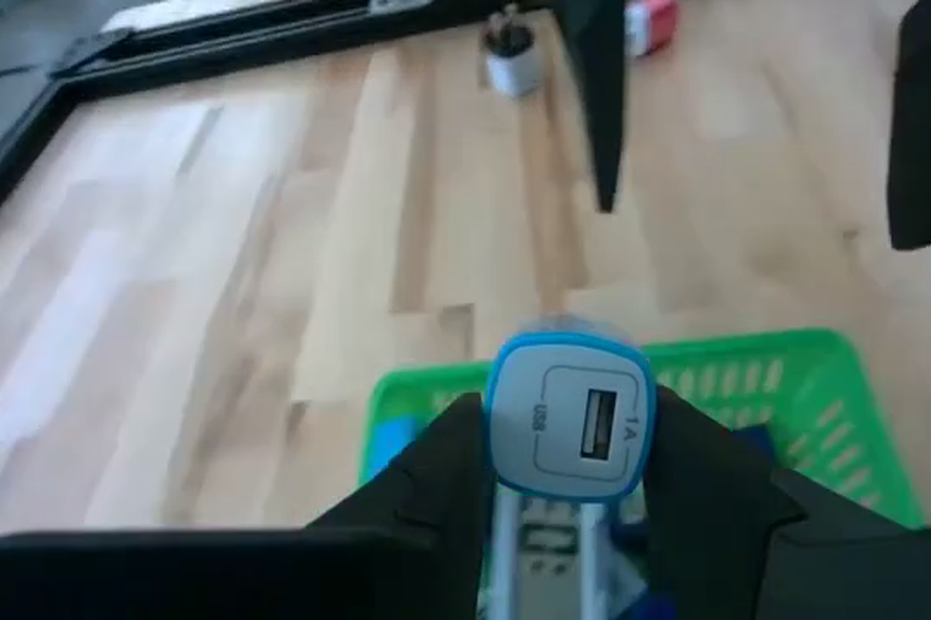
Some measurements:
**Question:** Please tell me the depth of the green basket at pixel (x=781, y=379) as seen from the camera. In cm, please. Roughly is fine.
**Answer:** 18 centimetres.

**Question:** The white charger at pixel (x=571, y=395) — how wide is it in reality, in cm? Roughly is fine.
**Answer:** 3 centimetres.

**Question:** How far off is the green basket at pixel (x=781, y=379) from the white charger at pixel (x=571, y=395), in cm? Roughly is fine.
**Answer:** 12 centimetres.

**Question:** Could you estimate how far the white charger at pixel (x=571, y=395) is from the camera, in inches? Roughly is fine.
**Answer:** 4 inches.

